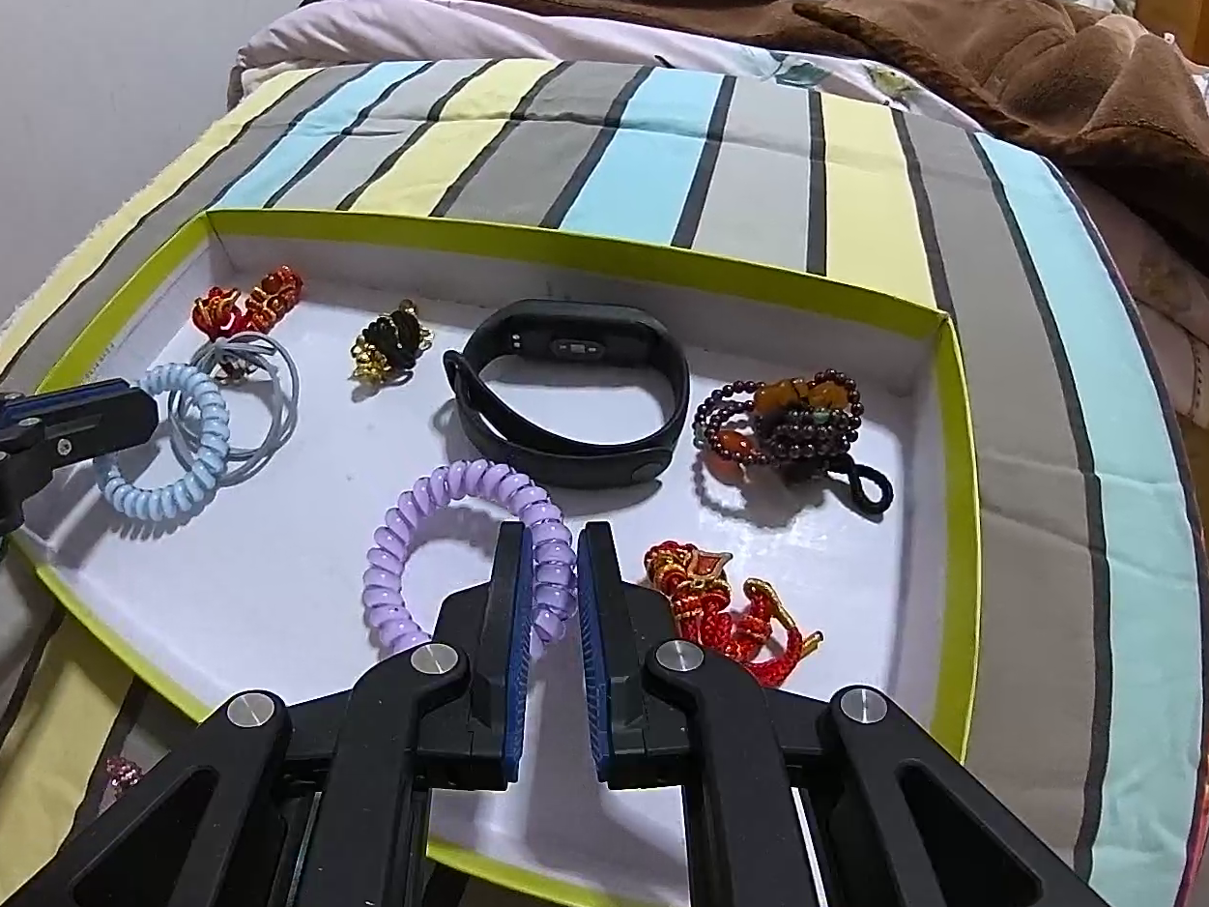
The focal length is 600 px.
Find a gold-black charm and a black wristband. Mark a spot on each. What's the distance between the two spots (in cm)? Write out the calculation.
Gold-black charm: at (384, 336), depth ≈ 17.6 cm
Black wristband: at (583, 393), depth ≈ 17.1 cm
Gap across the image ≈ 6.2 cm
Depth gap = 17.6 − 17.1 = 0.5 cm
Straight-line distance = √(gap across the image² + depth gap²) = √(6.2² + 0.5²) = 6.2 cm
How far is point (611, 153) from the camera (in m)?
0.259
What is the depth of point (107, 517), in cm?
15.8
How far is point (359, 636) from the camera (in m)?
0.132
